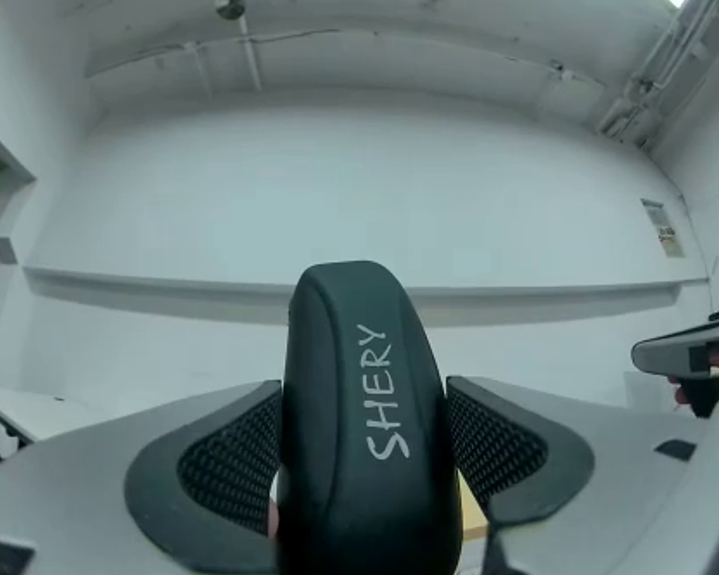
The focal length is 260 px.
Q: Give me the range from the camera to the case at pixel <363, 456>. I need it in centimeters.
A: 7.3
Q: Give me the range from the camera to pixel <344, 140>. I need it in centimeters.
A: 144.9
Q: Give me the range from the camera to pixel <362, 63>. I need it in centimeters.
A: 149.7
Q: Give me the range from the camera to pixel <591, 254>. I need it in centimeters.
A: 124.3
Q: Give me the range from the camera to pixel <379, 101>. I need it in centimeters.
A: 162.2
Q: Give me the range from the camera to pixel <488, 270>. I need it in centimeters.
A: 118.5
